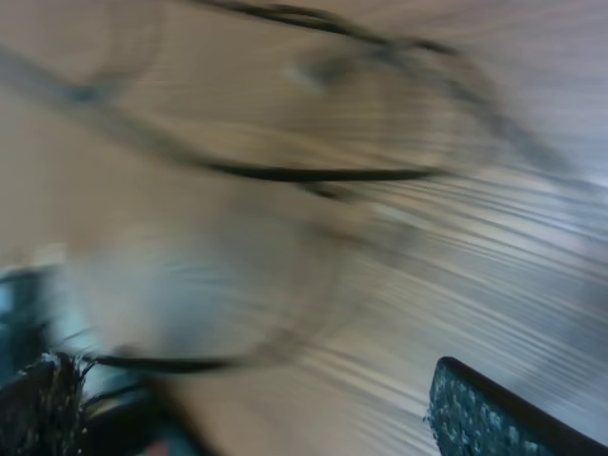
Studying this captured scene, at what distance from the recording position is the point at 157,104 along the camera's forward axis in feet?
1.74

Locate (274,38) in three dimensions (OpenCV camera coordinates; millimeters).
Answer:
(-28, -177, 380)

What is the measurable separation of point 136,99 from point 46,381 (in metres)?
0.57

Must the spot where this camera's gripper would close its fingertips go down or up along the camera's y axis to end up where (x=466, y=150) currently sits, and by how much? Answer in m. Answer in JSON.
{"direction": "up", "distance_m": 0.084}

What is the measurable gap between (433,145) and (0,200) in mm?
908

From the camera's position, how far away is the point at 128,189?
600mm

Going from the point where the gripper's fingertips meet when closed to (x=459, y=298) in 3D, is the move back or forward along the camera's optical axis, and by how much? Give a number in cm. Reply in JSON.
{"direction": "forward", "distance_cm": 18.3}

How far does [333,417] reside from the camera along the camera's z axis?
0.35m

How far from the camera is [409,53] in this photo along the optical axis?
0.29 metres

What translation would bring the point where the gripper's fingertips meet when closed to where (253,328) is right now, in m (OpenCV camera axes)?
(-0.041, 0.068, 0.321)

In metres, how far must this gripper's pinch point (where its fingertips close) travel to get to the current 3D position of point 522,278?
0.21

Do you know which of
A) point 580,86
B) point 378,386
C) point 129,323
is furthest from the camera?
point 129,323

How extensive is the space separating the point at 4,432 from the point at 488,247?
259mm

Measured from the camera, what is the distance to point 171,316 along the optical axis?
1.725ft

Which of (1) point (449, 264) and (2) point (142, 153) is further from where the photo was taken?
(2) point (142, 153)

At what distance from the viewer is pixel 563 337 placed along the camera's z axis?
0.24 m

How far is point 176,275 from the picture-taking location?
1.687ft

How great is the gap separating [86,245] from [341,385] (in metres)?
0.59

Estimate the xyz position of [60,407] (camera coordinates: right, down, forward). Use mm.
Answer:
(-53, 39, 84)

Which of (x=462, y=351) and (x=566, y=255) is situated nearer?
(x=566, y=255)

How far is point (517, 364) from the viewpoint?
10.11 inches

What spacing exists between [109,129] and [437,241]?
0.56m

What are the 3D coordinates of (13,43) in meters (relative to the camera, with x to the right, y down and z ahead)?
(-0.582, -0.371, 0.760)

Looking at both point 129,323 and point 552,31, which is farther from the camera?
point 129,323

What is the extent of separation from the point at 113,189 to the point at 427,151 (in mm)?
524

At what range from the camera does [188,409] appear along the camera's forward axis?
0.51m

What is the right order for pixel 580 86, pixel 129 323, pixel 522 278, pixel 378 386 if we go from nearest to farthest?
pixel 580 86 < pixel 522 278 < pixel 378 386 < pixel 129 323
